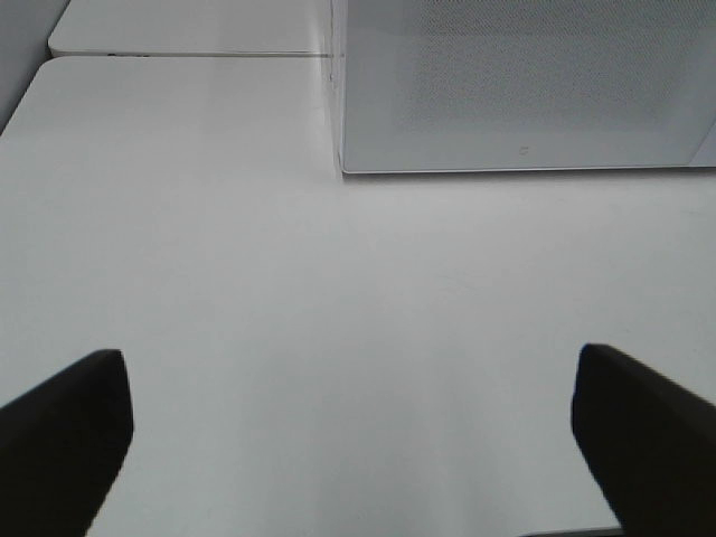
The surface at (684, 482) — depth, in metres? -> 0.087 metres
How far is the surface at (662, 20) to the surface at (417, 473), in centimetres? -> 36.3 centimetres
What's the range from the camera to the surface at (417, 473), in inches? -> 13.4 inches
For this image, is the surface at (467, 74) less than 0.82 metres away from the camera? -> Yep
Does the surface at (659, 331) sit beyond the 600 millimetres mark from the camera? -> Nope
